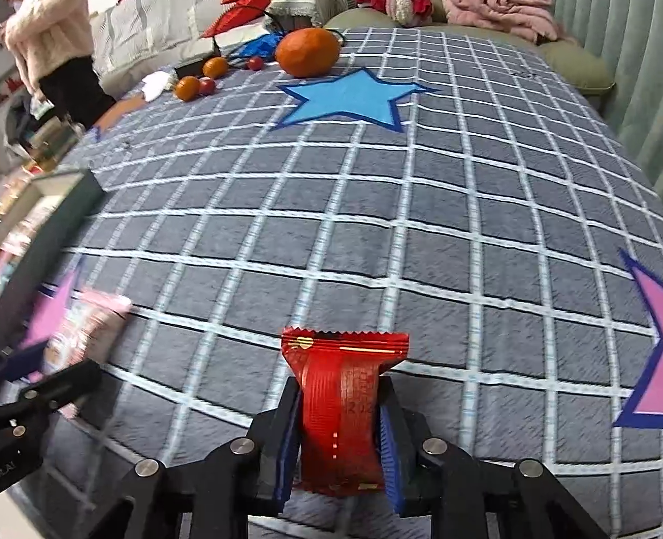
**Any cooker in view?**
No

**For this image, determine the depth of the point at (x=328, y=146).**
Estimated at 22.6 cm.

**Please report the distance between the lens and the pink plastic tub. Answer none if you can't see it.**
none

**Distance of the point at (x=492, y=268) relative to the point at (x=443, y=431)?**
Roughly 8.6 cm in a straight line.

